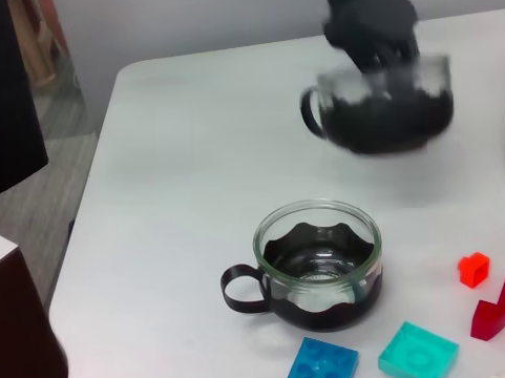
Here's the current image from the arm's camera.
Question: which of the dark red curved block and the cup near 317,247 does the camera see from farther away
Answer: The cup.

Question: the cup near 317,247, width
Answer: 0.077 metres.

